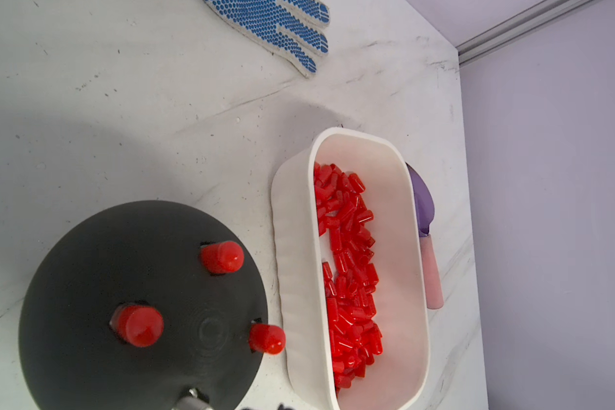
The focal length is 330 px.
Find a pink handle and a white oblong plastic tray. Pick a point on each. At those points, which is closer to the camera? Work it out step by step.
Pink handle: pixel (436, 303), depth ≈ 46.8 cm
White oblong plastic tray: pixel (381, 395), depth ≈ 32.9 cm
Compare the depths: 32.9 < 46.8
Closer to the camera: white oblong plastic tray
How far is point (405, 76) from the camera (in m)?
0.514
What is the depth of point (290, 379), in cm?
30.1
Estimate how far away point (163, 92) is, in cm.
25.6
